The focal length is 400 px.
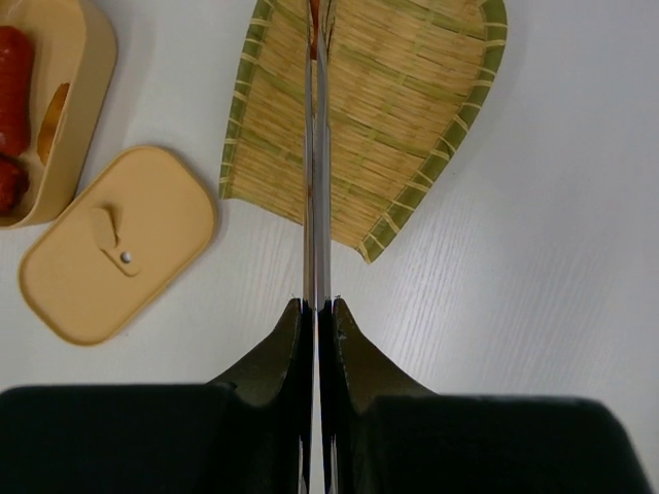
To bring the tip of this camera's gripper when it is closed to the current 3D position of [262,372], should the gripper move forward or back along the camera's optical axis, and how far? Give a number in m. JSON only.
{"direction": "back", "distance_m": 0.066}

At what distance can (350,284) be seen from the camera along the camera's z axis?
1.088 ft

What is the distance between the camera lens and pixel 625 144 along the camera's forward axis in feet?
0.978

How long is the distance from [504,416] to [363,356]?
0.062m

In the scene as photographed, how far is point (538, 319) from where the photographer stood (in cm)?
32.3

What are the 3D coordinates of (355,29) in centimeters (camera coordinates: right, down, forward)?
(1.9, -16.3, 29.5)

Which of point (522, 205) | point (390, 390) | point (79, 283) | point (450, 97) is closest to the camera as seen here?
point (390, 390)

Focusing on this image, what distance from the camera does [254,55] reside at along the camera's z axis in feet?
0.920

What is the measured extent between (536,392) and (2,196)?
0.461 m

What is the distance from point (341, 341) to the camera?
4.04 inches

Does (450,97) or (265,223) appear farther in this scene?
(265,223)

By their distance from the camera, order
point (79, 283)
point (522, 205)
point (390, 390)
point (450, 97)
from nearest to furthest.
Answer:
point (390, 390), point (450, 97), point (522, 205), point (79, 283)

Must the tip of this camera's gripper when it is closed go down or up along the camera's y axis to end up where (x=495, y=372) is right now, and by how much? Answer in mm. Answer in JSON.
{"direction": "down", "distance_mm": 81}

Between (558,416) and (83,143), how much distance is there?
0.370 m

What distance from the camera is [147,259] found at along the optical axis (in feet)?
1.104

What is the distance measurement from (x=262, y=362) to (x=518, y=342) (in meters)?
0.297

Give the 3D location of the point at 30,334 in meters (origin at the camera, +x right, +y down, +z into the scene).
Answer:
(-0.271, 0.077, 0.361)

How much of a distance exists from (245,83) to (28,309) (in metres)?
0.281

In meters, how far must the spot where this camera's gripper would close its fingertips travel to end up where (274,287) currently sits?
0.193

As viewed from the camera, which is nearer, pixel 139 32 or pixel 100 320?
pixel 139 32

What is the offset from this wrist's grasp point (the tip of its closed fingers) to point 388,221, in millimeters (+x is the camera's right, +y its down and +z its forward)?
(46, -41, 143)

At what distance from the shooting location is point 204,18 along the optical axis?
0.308 m

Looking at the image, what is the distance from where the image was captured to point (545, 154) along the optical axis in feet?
0.997

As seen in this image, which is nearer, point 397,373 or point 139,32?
point 397,373

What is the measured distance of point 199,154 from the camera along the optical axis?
0.325m

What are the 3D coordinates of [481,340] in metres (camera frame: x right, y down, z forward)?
(0.125, 0.074, 0.330)

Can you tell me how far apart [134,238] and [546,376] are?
36.0cm
